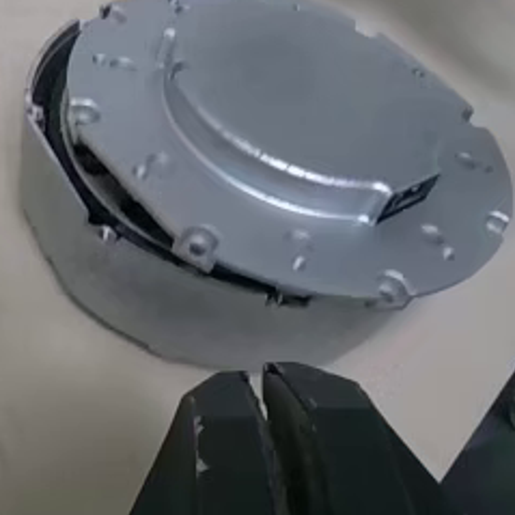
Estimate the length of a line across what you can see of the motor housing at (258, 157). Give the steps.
Real span: about 8.7 cm
Endpoints: (59, 279), (416, 62)
Apparent span = sqrt((416 - 59)^2 + (279 - 62)^2) = 418 px
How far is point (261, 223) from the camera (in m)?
0.145
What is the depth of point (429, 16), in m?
0.256
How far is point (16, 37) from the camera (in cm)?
21.0
